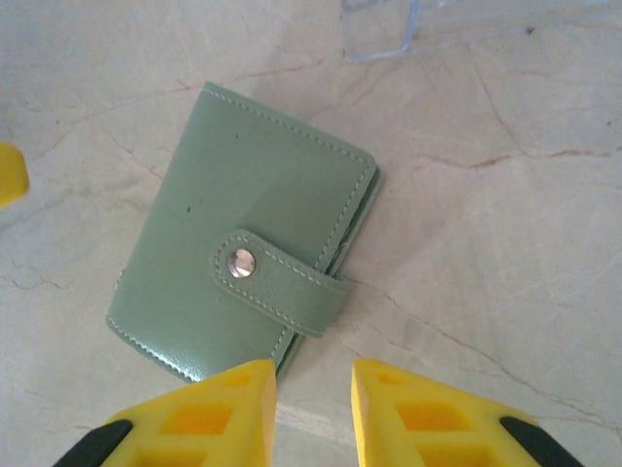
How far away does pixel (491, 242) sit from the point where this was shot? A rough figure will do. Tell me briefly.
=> 13 centimeters.
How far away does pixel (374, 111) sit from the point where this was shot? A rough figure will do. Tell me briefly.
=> 14 centimeters.
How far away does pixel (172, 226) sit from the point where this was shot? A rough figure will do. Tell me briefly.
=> 14 centimeters.
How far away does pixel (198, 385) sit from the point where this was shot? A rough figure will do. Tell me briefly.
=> 8 centimeters.
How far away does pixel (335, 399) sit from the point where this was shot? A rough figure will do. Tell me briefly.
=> 14 centimeters.
